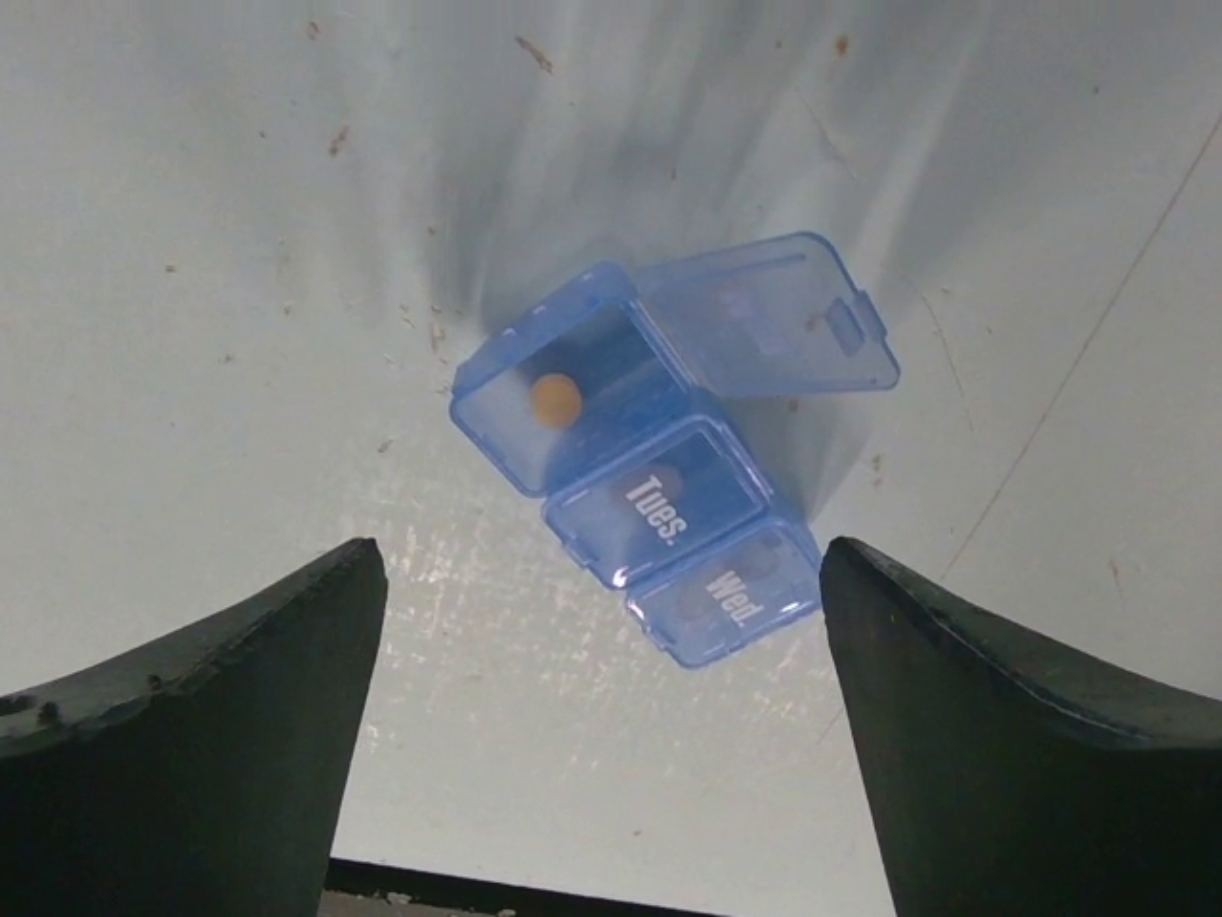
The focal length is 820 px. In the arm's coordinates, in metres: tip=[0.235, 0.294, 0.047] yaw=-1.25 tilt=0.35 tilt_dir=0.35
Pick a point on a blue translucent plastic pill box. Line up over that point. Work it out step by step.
Blue translucent plastic pill box: pixel (659, 469)
Going straight down, the gripper lands at: (603, 532)
Gap right in the image ≈ 0.010 m
Gap up in the image ≈ 0.012 m
Image right, in the arm's axes = (cos(yaw), sin(yaw)) = (cos(-1.25), sin(-1.25)) = (0.315, -0.949)
Image up, in the arm's axes = (-sin(yaw), cos(yaw)) = (0.949, 0.315)
Move = gap right × image right + gap up × image up = 0.010 × (0.315, -0.949) + 0.012 × (0.949, 0.315) = (0.015, -0.006) m
New position = tip + move = (0.235, 0.294) + (0.015, -0.006) = (0.250, 0.288) m
Distance to move = √(0.015² + (-0.006)²) = 0.016 m
Lined up before moving (within 0.02 m)? 0.016 < 0.02, so yes
